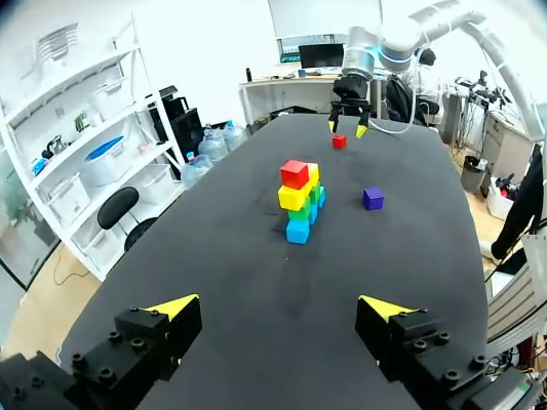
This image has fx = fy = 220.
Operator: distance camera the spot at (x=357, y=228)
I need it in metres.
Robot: 0.356
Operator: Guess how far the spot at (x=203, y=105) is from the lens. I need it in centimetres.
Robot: 235.4
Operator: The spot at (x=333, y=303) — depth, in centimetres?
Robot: 26.1
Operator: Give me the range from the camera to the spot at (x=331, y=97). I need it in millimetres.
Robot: 2971
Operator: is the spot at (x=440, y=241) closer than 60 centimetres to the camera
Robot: Yep.
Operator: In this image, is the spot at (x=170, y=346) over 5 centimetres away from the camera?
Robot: Yep.
